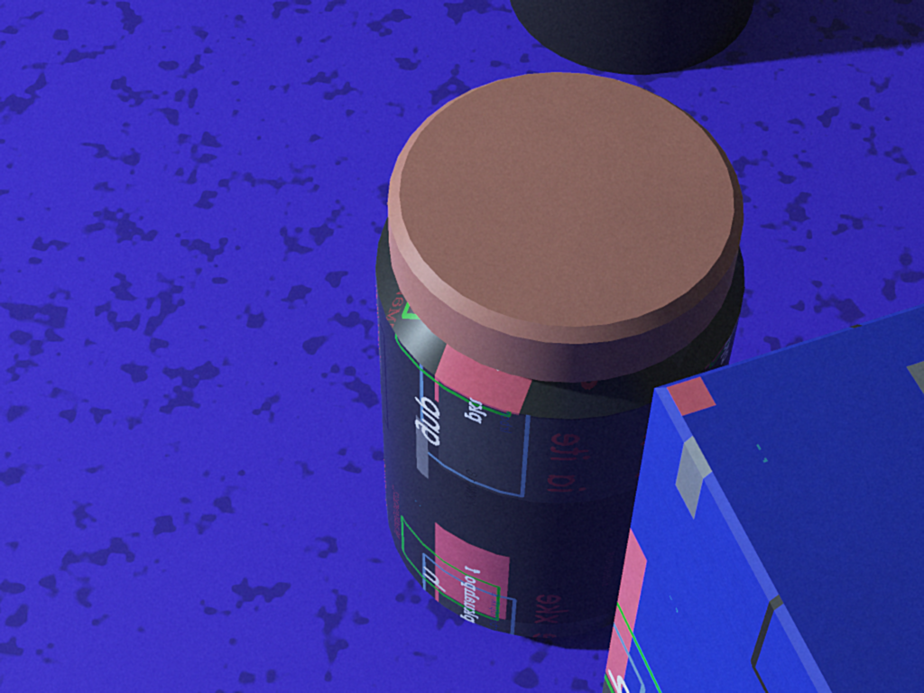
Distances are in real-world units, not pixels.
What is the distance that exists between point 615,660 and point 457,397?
3.93 inches

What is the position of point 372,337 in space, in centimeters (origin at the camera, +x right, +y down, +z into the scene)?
(-2.1, -0.2, 42.1)

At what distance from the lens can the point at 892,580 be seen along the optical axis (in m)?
0.16

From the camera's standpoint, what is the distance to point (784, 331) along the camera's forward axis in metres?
0.42

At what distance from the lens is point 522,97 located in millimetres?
319

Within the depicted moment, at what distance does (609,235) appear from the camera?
301 millimetres

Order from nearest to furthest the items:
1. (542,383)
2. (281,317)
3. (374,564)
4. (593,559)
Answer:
(542,383)
(593,559)
(374,564)
(281,317)

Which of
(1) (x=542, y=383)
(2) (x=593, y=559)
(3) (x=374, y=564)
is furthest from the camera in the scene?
(3) (x=374, y=564)

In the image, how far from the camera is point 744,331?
0.42 metres

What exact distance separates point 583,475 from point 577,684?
0.07m

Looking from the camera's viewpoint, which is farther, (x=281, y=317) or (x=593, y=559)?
(x=281, y=317)

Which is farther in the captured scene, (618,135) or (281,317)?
(281,317)

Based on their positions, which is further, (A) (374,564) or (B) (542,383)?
(A) (374,564)

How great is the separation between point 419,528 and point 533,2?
0.17 metres

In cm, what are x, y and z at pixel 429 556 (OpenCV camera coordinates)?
(-0.7, 4.3, 36.2)

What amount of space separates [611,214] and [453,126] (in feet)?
0.11

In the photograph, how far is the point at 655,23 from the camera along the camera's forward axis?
458mm

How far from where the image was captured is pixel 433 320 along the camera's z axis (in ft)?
0.99

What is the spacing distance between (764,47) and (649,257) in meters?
0.20

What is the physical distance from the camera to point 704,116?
18.28 inches

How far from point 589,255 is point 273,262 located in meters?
0.15

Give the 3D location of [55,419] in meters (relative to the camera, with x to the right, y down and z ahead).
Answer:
(-0.093, 0.017, 0.407)

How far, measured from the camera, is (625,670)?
211mm
